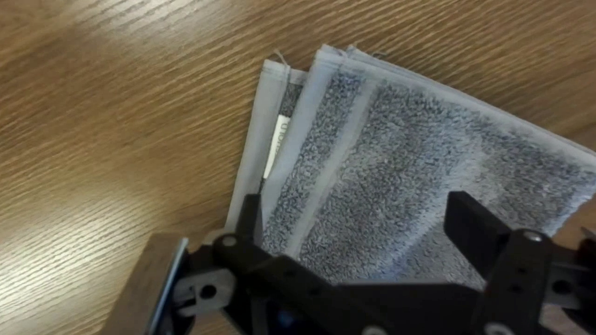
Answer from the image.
1. Where along the depth axis is the towel near <395, 153>, counting from the camera in cm? Just the number.
20.5
2. How far away does the point at <18, 155> sit from the point where this was shot in cm? Just the number.
21.4
3. Camera distance of the point at <36, 130> in cm? Just the number.
20.8
